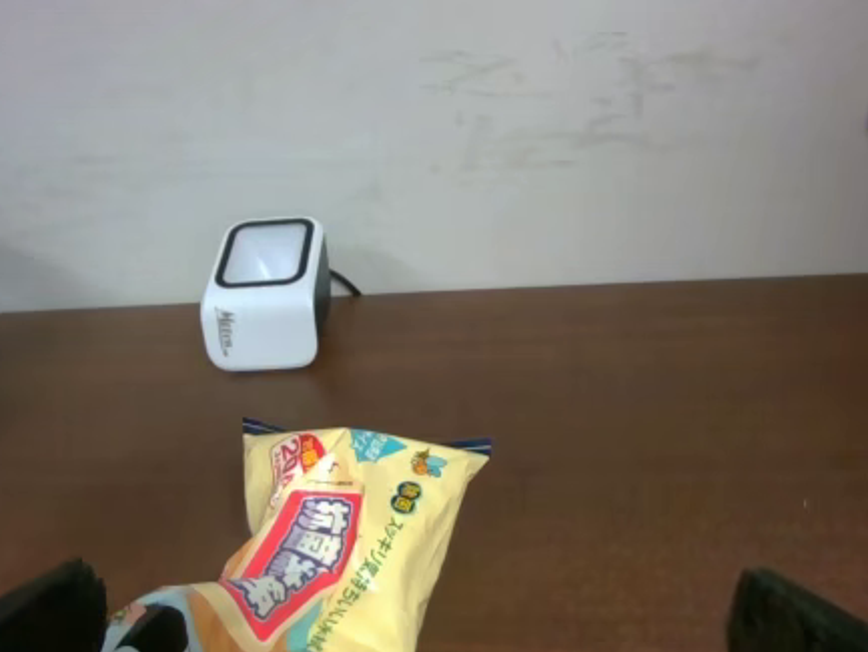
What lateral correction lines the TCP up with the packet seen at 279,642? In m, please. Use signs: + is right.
-0.052
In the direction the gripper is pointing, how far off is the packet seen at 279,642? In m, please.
0.110
